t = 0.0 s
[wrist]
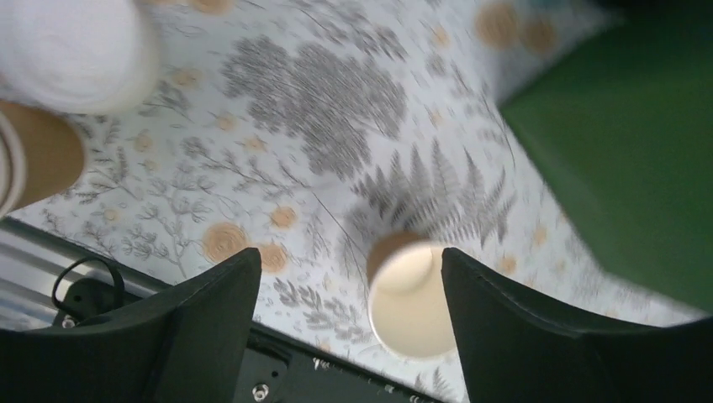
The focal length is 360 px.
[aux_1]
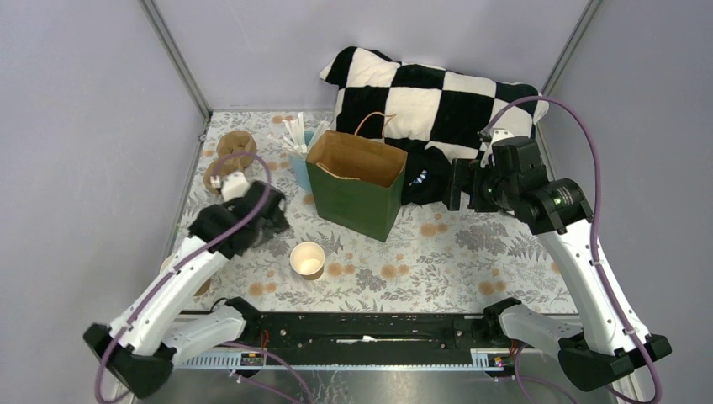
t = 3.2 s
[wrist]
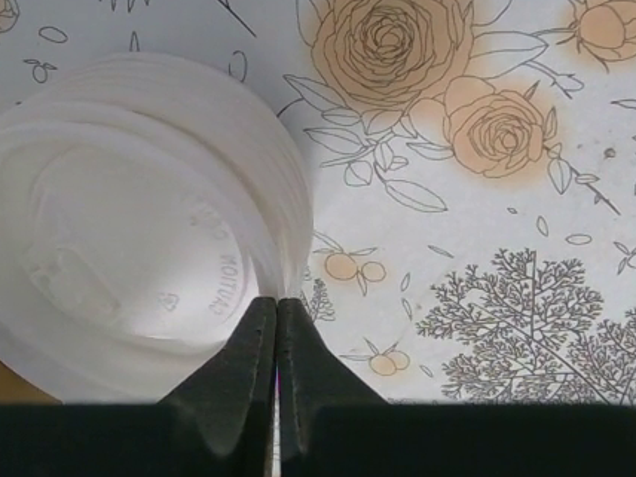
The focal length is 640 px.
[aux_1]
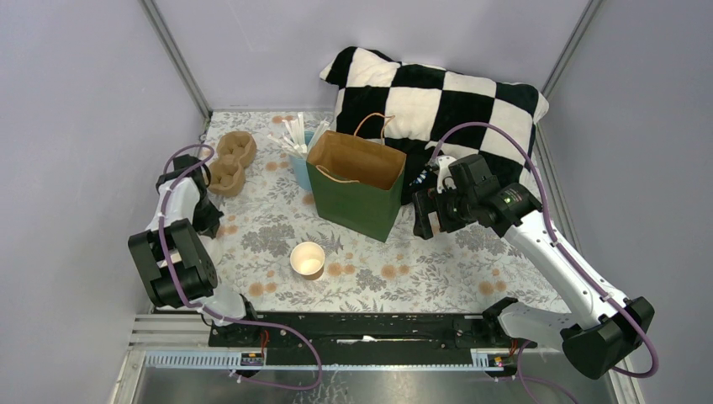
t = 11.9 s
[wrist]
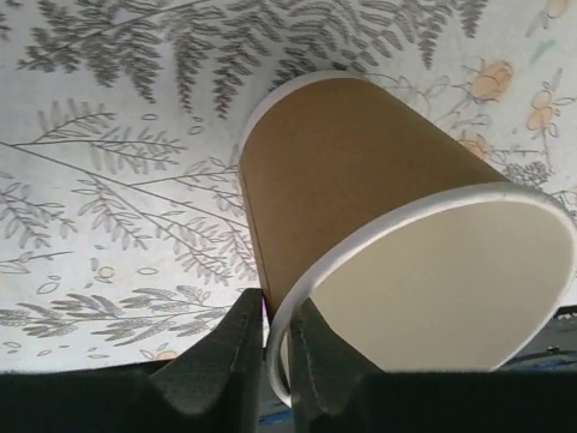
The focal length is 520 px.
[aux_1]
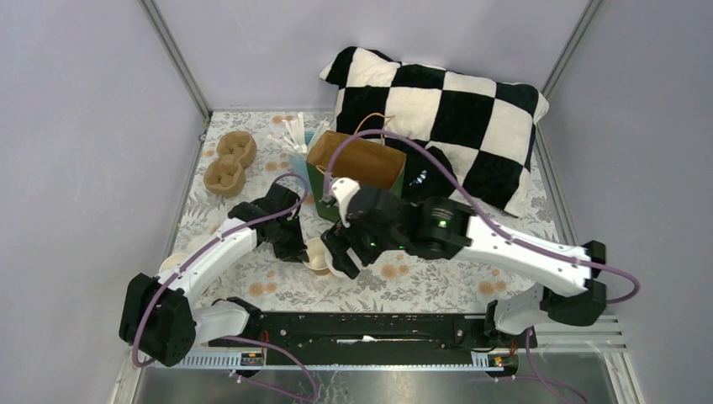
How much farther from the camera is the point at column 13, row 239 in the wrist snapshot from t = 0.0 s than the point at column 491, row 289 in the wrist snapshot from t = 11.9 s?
13 centimetres.
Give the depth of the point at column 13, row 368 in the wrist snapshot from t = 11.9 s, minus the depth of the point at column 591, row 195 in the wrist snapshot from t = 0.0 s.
-6 centimetres.
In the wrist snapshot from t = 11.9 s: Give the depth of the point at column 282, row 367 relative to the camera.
~13 centimetres.
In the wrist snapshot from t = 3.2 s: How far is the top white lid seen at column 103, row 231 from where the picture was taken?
~16 centimetres.
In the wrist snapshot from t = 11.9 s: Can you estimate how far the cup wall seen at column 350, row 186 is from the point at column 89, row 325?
~16 centimetres.
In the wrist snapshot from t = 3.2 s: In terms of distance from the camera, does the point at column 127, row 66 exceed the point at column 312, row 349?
Yes.
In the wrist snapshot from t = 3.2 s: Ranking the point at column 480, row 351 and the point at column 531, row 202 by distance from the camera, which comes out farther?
The point at column 480, row 351.
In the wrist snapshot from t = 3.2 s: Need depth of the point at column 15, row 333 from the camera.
~17 centimetres.
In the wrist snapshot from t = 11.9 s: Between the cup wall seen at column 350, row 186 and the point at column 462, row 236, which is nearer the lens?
The cup wall seen at column 350, row 186.
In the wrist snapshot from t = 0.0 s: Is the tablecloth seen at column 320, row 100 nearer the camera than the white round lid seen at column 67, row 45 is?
No.
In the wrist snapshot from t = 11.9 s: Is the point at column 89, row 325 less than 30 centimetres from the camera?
Yes.
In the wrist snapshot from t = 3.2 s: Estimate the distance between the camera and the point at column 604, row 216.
~19 centimetres.
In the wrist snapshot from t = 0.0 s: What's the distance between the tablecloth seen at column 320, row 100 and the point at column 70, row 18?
~17 centimetres.
